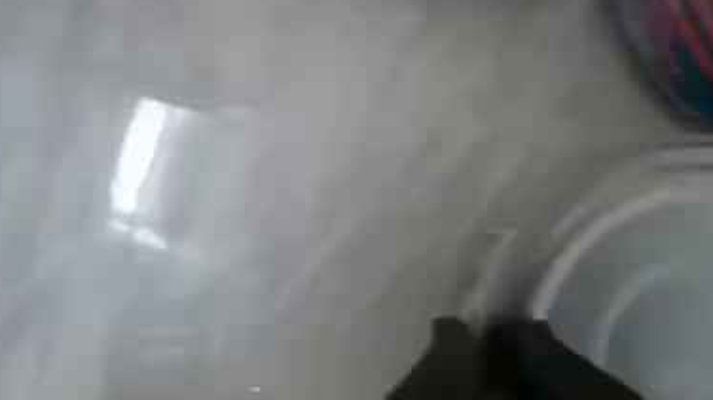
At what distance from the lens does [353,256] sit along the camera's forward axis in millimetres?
134

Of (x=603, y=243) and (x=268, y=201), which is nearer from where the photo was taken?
(x=603, y=243)

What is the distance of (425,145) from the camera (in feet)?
0.446

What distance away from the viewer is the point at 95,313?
13.2 centimetres

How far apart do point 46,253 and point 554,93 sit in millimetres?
113

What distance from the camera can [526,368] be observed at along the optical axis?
8.2 cm

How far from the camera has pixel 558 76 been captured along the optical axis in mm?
138

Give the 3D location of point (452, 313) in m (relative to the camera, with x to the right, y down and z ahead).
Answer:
(0.022, 0.026, 0.135)

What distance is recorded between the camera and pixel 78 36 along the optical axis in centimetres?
13.3

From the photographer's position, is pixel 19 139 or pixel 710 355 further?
pixel 19 139

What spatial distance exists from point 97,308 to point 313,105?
0.201ft

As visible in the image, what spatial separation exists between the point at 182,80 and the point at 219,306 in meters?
0.047

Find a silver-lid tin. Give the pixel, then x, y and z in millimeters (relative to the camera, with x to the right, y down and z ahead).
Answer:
(712, 327), at (67, 24, 107)

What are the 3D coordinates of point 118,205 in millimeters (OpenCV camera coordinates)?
(-48, 2, 132)

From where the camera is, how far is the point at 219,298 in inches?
5.23

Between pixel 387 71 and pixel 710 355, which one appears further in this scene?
pixel 387 71

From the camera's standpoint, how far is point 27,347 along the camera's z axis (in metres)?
0.131
